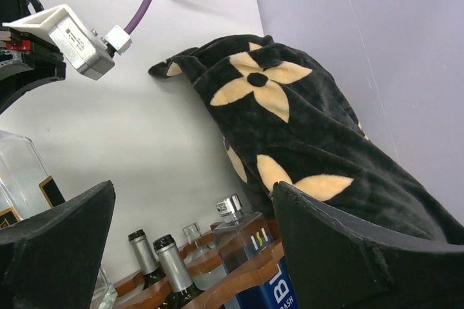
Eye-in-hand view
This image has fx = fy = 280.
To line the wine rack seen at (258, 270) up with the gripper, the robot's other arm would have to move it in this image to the left.
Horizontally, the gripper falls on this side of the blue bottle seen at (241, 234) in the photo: left
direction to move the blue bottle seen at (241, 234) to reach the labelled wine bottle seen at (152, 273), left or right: left
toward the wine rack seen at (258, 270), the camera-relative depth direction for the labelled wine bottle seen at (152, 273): closer
